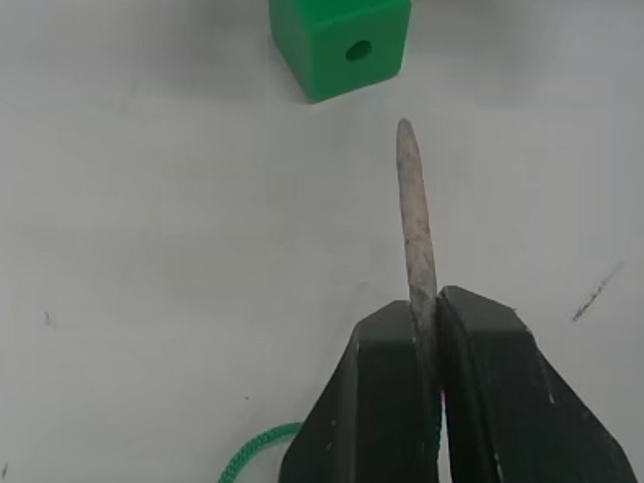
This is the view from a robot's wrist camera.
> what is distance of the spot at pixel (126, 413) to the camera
13.9 cm
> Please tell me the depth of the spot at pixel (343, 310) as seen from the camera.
15.0 cm
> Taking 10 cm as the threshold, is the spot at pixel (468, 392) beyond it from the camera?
no
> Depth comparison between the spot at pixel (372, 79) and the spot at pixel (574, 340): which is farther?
the spot at pixel (372, 79)
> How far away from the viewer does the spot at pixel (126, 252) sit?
15.7 cm
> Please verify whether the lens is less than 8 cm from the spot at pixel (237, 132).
no
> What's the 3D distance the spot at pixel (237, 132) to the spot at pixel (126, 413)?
7.6 cm
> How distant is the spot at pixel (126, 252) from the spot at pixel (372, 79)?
8.0 cm
